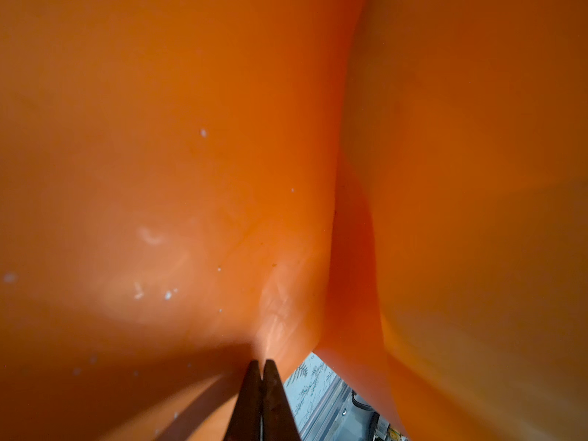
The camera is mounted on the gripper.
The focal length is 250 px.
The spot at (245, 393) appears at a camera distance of 7 cm.
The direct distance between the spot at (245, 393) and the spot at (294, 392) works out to 14 cm.
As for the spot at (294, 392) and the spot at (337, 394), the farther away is the spot at (337, 394).
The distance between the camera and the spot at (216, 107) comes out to 5 cm.
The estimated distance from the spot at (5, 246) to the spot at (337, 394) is 35 cm.
